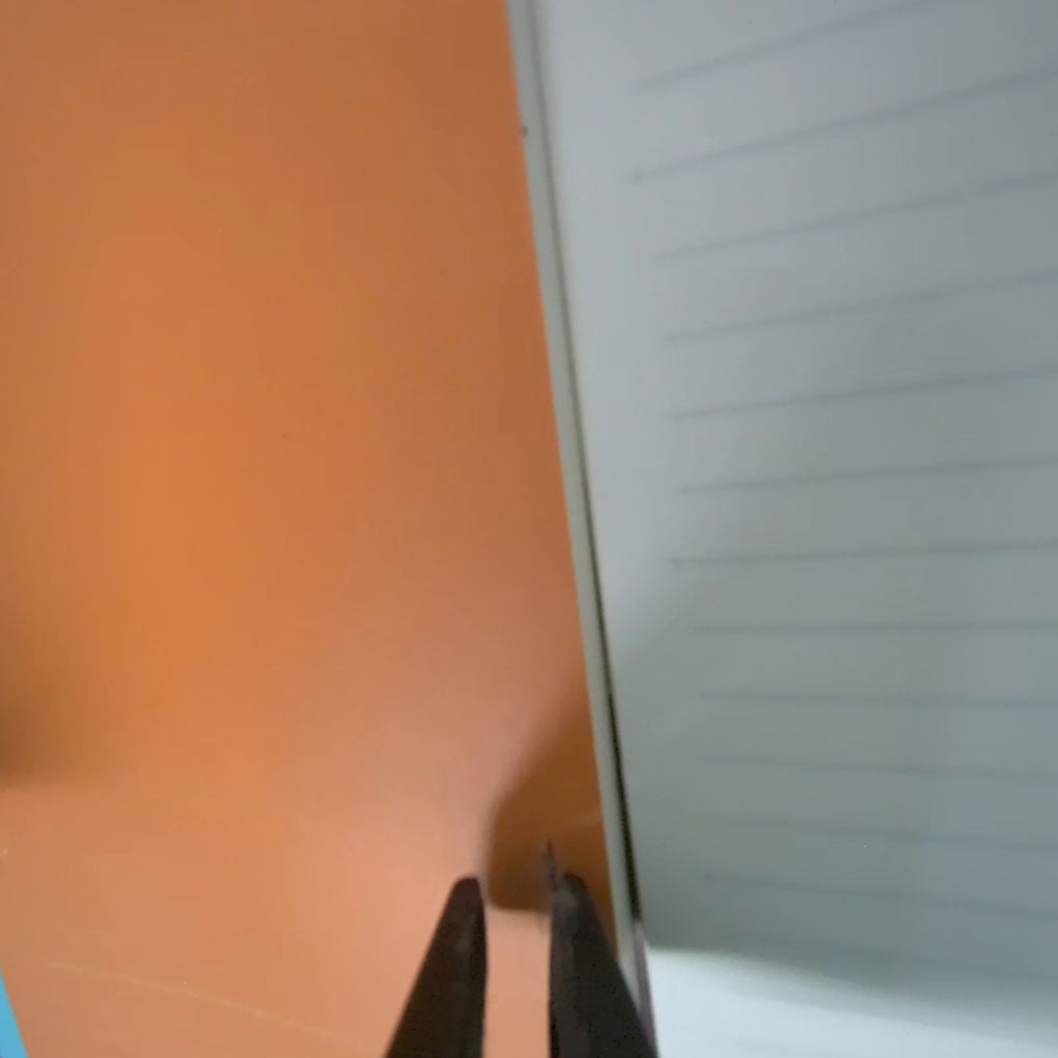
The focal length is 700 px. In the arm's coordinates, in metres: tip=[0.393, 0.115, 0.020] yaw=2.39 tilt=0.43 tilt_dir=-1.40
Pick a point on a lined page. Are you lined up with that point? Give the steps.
Lined page: at (1045, 207)
Spot straight below the gripper: (533, 884)
Error right in the picture ≈ 0.049 m
Error up in the picture ≈ 0.083 m
Picture right, in the arm's axes = (cos(yaw), sin(yaw)) = (cos(2.39), sin(2.39)) = (-0.731, 0.683)
Picture up, in the arm's axes = (-sin(yaw), cos(yaw)) = (-0.683, -0.731)
Move = error right * picture right + error up * picture up = 0.049 * (-0.731, 0.683) + 0.083 * (-0.683, -0.731) = (-0.093, -0.027) m
New position = tip + move = (0.393, 0.115) + (-0.093, -0.027) = (0.300, 0.088) m
Distance to move = sqrt((-0.093)^2 + (-0.027)^2) = 0.097 m
Lined up (within 0.02 m)? 0.097 >= 0.02, so no
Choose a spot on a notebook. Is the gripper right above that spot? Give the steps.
Notebook: at (962, 332)
Spot straight below the gripper: (533, 884)
Error right in the picture ≈ 0.044 m
Error up in the picture ≈ 0.073 m
Picture right, in the arm's axes = (cos(yaw), sin(yaw)) = (cos(2.39), sin(2.39)) = (-0.731, 0.683)
Picture up, in the arm's axes = (-sin(yaw), cos(yaw)) = (-0.683, -0.731)
Move = error right * picture right + error up * picture up = 0.044 * (-0.731, 0.683) + 0.073 * (-0.683, -0.731) = (-0.082, -0.023) m
New position = tip + move = (0.393, 0.115) + (-0.082, -0.023) = (0.311, 0.092) m
Distance to move = sqrt((-0.082)^2 + (-0.023)^2) = 0.085 m
Lined up (within 0.02 m)? 0.085 >= 0.02, so no
